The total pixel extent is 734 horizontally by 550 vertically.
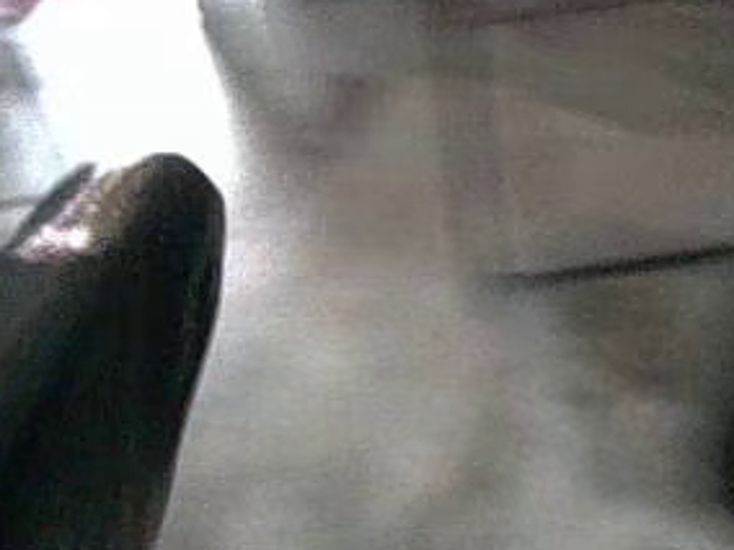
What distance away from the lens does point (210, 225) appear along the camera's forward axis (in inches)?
3.73

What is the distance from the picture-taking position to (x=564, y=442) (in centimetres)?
103.2

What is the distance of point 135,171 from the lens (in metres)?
0.090

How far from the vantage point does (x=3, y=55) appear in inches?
35.94

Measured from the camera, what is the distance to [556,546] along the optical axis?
0.948 metres
